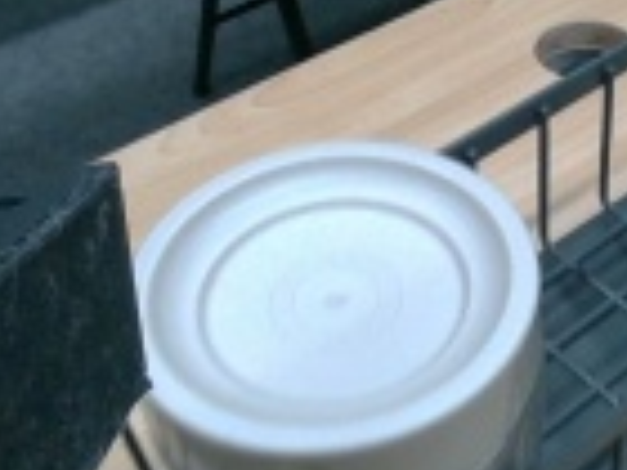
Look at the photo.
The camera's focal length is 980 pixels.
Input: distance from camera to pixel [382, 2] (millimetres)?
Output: About 1605 millimetres.
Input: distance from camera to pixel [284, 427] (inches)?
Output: About 6.4 inches.
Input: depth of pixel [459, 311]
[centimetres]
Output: About 18.1 centimetres.
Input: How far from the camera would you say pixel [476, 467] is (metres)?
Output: About 0.173 metres.
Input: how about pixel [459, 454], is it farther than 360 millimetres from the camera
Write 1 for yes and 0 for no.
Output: 0
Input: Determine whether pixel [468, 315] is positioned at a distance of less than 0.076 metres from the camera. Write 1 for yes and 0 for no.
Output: 0
